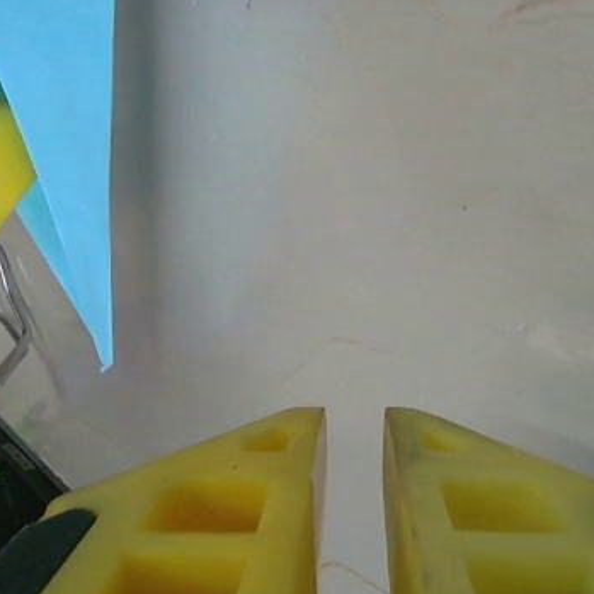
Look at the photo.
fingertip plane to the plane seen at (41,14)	96 millimetres
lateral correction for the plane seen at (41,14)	left
